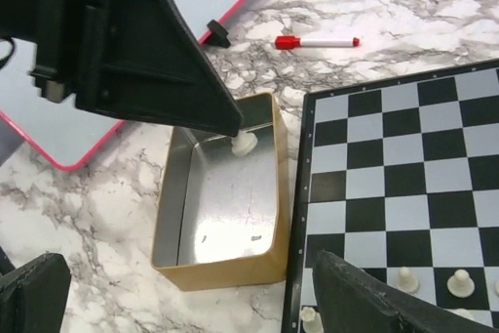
Q: Operator check: the board at x=455, y=173 left or right of TCP?
A: right
Q: how far forward must the claw go to be level with the board at x=455, y=173
(Unit: inches)
A: approximately 6 in
